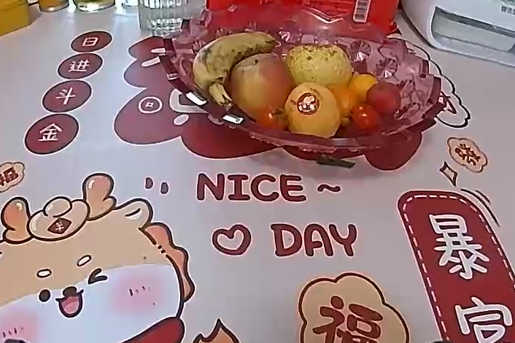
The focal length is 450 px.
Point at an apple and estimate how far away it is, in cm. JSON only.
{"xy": [260, 82], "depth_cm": 40.3}
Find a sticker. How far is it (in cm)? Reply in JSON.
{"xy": [311, 109], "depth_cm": 38.5}
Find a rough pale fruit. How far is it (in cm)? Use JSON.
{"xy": [319, 65], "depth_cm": 42.8}
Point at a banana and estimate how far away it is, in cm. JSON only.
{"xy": [226, 56], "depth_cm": 41.7}
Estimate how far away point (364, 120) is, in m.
0.40
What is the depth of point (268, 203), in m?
0.37
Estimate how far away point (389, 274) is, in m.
0.33
